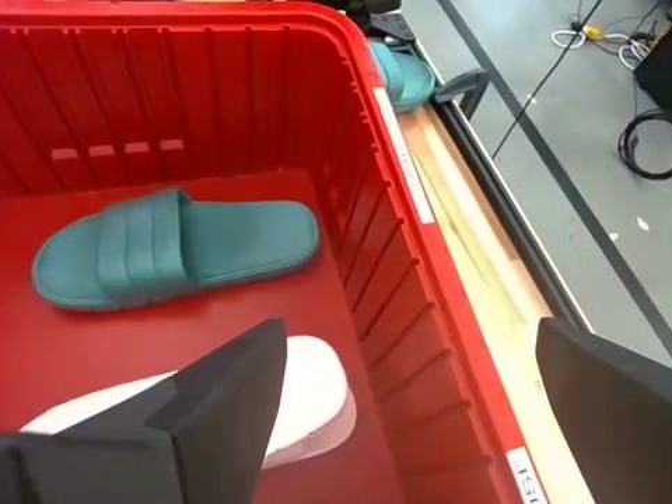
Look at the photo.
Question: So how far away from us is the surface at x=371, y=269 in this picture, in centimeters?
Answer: About 38.2 cm

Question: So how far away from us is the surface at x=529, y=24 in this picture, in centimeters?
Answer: About 221.3 cm

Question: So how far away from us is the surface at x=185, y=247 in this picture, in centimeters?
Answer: About 43.7 cm

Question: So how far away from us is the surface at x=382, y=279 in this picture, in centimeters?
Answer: About 36.3 cm

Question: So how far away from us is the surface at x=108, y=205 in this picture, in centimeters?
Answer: About 48.8 cm

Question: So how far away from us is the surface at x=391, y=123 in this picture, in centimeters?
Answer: About 33.7 cm

